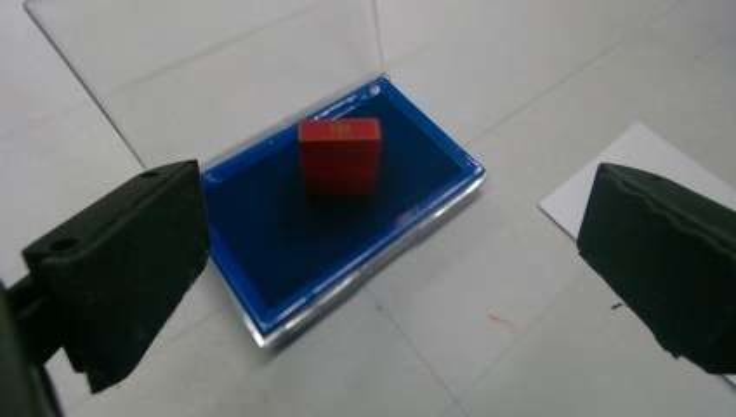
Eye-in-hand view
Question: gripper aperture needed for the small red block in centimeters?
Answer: It's about 3.3 centimeters across.

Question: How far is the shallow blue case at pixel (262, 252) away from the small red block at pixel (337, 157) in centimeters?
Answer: About 5.3 centimeters, straight-line.

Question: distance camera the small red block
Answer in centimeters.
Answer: I'd say 16.0 centimeters.

